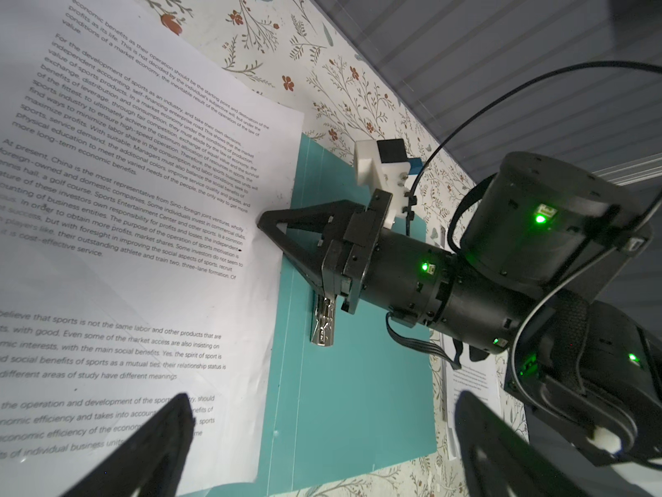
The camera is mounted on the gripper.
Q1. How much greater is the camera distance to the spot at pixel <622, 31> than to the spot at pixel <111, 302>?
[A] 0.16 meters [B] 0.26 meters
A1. [B] 0.26 meters

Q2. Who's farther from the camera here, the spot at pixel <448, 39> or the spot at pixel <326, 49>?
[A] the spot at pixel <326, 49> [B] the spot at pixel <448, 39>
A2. [B] the spot at pixel <448, 39>

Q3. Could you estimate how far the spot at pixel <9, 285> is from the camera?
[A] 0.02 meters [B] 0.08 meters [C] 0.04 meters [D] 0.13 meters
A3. [D] 0.13 meters

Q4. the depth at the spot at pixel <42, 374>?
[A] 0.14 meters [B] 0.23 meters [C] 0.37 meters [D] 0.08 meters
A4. [A] 0.14 meters

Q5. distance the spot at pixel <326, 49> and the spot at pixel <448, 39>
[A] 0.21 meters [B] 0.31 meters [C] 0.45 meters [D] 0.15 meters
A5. [A] 0.21 meters

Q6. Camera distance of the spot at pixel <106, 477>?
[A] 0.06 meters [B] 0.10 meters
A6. [A] 0.06 meters

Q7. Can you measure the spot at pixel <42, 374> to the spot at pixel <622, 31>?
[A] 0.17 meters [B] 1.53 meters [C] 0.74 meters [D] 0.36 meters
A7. [C] 0.74 meters

